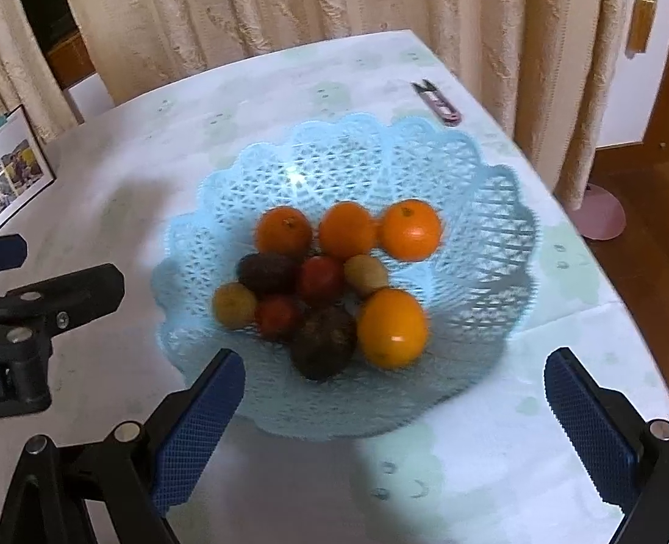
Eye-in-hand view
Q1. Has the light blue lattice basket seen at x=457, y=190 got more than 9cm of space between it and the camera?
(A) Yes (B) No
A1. A

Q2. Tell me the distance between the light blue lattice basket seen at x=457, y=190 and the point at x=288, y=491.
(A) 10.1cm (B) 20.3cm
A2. B

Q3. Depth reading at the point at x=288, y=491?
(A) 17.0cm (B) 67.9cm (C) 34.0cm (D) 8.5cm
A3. A

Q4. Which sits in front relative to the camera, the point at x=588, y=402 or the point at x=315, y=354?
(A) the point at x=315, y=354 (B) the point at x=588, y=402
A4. B

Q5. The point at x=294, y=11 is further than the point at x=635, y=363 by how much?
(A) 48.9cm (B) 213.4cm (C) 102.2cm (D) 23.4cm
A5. A

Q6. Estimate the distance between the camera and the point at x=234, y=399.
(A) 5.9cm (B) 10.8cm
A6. B

